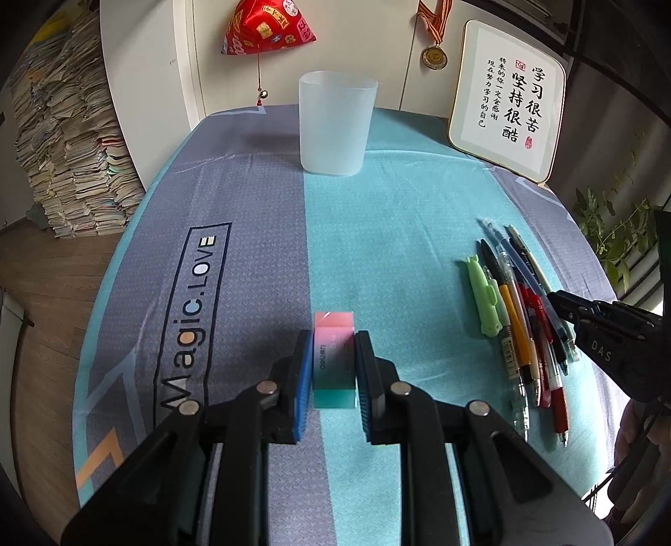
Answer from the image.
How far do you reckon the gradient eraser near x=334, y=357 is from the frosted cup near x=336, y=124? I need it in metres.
0.191 metres
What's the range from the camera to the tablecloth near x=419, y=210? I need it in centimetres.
22.9 centimetres
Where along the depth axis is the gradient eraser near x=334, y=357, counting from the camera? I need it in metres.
0.112 metres
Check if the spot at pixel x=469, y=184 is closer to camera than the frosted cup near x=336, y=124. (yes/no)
No
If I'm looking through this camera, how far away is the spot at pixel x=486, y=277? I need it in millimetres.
183 millimetres
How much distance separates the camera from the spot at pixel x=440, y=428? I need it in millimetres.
56 millimetres
